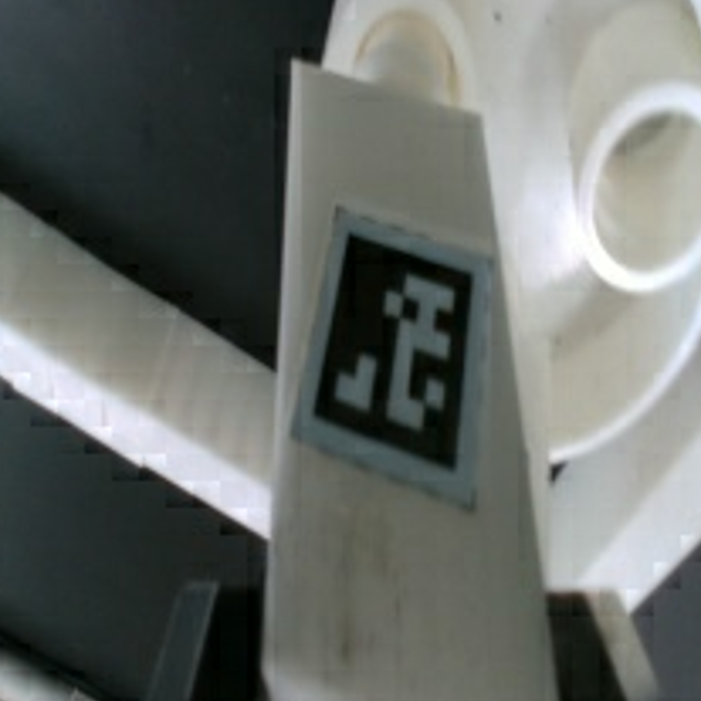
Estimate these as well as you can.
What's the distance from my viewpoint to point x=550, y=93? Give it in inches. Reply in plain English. From the lens, point x=550, y=93 is about 5.5 inches away.
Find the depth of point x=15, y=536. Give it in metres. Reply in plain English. The range from the camera to point x=15, y=536 is 0.340 metres.
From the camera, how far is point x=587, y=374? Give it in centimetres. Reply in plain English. Along the camera's viewing axis, point x=587, y=374 is 16.5 centimetres out.
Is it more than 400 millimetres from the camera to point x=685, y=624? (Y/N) N.
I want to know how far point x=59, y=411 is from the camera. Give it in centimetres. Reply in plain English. From the lens, point x=59, y=411 is about 20.6 centimetres away.
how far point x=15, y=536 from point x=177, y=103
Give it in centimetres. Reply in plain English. The estimated distance from point x=177, y=103 to point x=15, y=536 is 25.1 centimetres.
